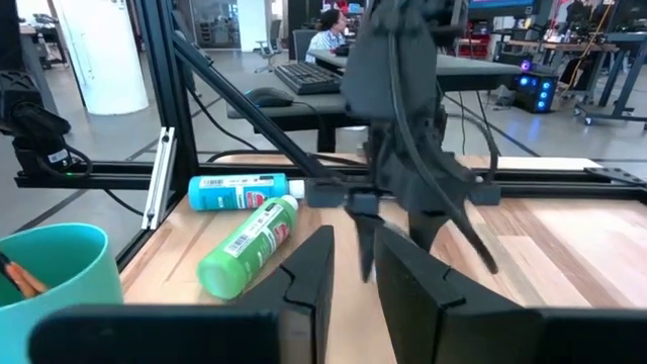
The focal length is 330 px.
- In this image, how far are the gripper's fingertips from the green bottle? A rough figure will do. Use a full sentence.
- The distance from the fingertips to the green bottle is 23 cm.
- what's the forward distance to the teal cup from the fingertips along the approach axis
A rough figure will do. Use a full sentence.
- Along the tool axis, the teal cup sits beyond the tool tip by 9 cm.
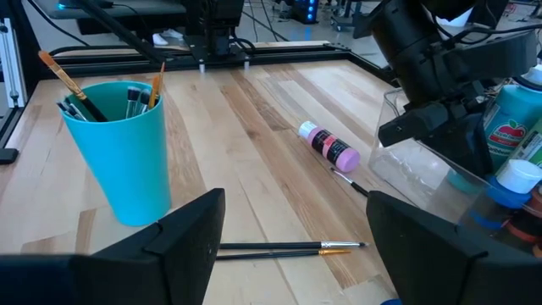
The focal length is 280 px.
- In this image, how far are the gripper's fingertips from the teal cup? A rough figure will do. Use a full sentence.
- The distance from the fingertips to the teal cup is 17 cm.
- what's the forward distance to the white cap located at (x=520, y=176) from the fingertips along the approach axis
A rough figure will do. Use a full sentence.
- Along the tool axis, the white cap located at (x=520, y=176) sits beyond the tool tip by 12 cm.
